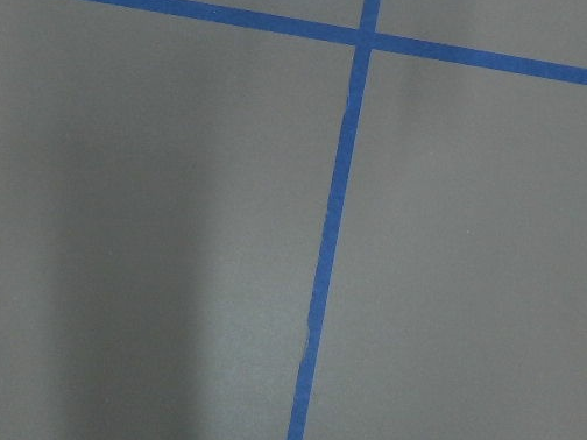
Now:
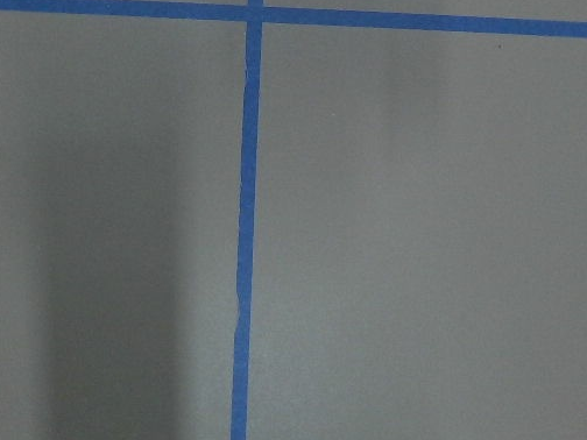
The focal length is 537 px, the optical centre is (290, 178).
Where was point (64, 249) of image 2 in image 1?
[137, 258]
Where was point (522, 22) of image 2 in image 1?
out of view
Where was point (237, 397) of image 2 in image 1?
[293, 428]
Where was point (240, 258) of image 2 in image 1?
[315, 289]
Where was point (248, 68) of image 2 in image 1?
[350, 94]
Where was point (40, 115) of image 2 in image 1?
[129, 117]
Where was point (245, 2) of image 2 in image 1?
[356, 25]
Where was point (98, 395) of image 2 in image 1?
[153, 409]
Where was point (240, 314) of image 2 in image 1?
[308, 345]
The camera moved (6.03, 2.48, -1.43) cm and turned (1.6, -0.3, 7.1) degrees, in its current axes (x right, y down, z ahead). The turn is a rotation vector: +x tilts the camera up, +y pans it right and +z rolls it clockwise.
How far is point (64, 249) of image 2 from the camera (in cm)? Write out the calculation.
In image 1: (137, 258)
Lens distortion: small
Without the rotation = (137, 258) rotated by (-1.6, 0.3, -7.1) degrees = (151, 291)
Disparity in x = 151 - 64 = 87 px
Pixels from centre = 151 - 290 = -139 px
Depth = (focal length * move right - pixels from centre * move ahead) / disparity = (537 * 6.03 - (-139) * (-1.43)) / 87 = (3238.11 - 198.77) / 87 = 3039.34 / 87 = 34.9 cm
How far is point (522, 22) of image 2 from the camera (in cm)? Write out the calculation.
In image 1: out of view, so can't triangulate
Estimated depth: about 35.9 cm
